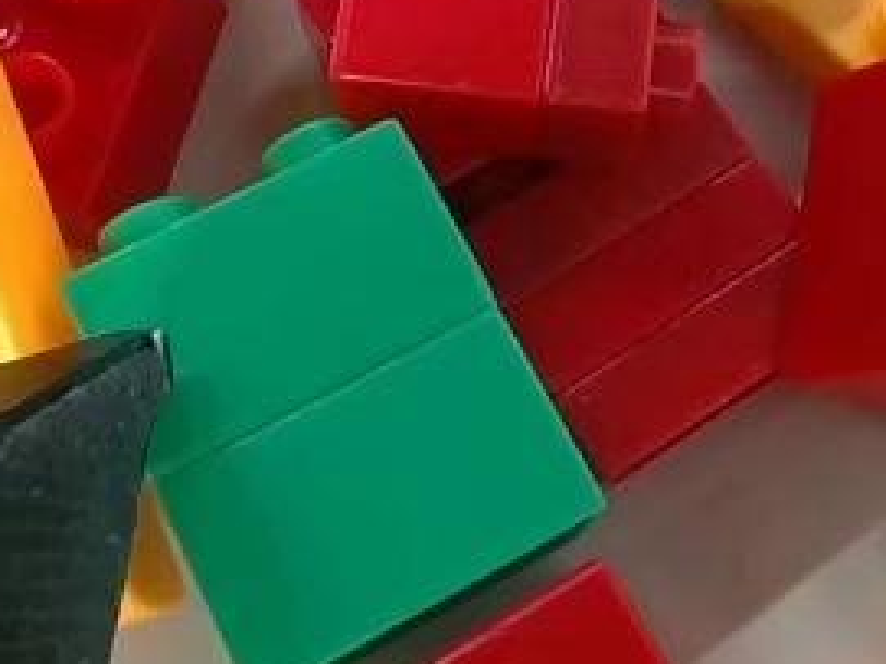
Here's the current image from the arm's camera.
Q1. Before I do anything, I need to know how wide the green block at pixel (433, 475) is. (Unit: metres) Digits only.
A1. 0.019

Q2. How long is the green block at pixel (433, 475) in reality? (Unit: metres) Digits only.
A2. 0.031

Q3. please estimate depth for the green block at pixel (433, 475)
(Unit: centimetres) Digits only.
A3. 10.2

